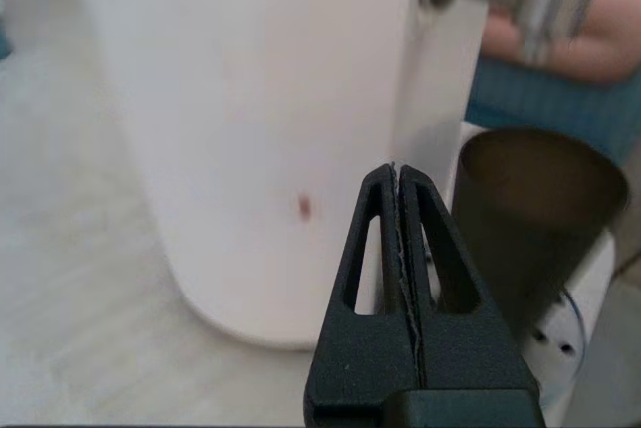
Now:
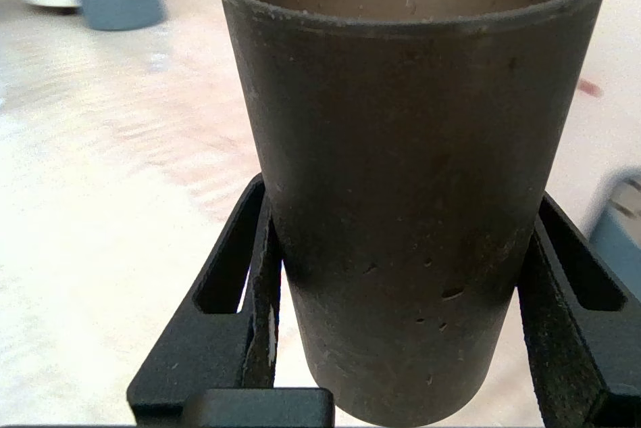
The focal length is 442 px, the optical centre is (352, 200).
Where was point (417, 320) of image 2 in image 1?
moved
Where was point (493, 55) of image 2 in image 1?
on the gripper
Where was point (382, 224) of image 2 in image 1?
moved
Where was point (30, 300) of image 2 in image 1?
out of view
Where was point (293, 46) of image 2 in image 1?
on the gripper
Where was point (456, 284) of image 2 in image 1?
on the gripper
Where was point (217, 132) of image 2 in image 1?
[42, 203]
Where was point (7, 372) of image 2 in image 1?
out of view
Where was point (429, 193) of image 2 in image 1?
moved
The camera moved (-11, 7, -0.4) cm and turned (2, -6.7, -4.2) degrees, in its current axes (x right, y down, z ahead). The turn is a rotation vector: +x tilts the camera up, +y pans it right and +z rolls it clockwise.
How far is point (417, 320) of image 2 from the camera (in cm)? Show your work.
In image 1: it moved, so can't triangulate
Depth by eye ~ 10.8 cm
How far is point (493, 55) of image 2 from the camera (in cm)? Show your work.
In image 1: it moves with the camera, so can't triangulate
Depth by eye ~ 6.7 cm
